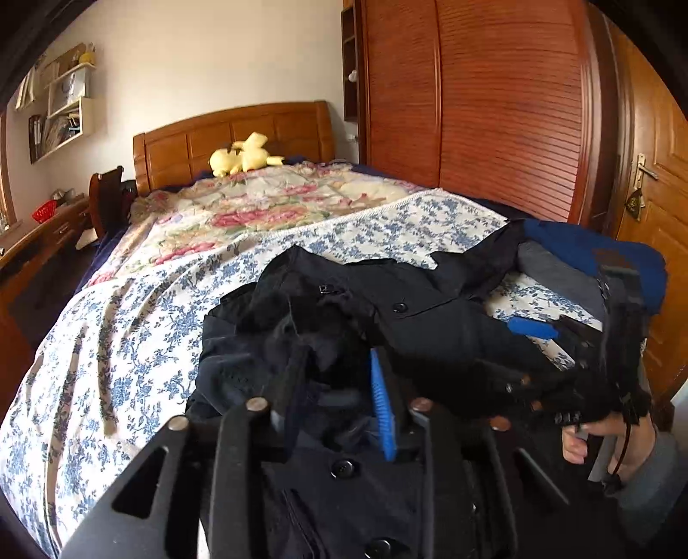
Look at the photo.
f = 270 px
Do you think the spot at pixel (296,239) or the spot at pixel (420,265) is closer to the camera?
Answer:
The spot at pixel (420,265) is closer.
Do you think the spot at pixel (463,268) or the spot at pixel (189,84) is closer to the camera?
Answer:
The spot at pixel (463,268) is closer.
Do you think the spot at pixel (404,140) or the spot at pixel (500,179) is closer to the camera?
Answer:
The spot at pixel (500,179) is closer.
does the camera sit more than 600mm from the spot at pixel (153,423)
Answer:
No.
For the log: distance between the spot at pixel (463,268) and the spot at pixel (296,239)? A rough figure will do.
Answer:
Looks like 444mm.
